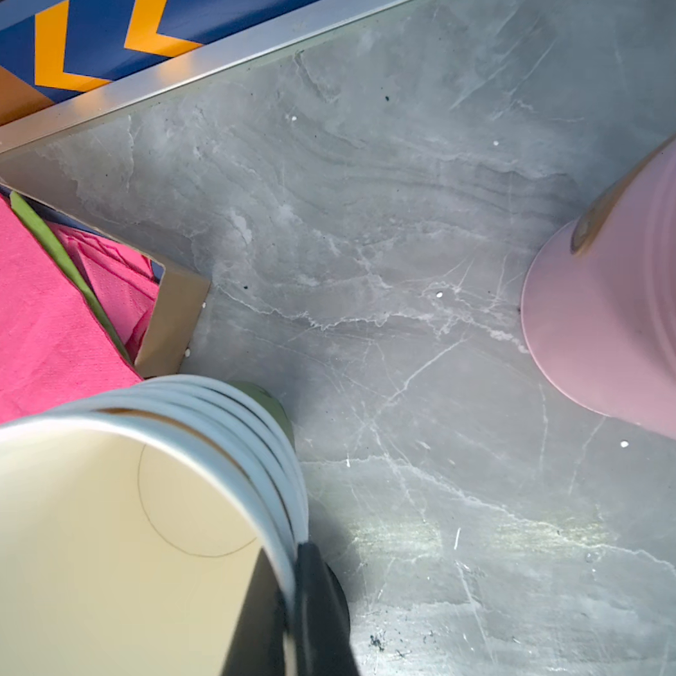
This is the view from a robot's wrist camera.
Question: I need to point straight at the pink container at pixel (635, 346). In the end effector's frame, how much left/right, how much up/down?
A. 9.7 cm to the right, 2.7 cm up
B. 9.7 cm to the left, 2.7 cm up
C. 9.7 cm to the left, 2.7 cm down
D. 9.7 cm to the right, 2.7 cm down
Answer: A. 9.7 cm to the right, 2.7 cm up

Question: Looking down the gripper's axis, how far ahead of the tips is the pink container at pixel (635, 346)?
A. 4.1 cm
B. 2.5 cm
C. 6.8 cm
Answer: A. 4.1 cm

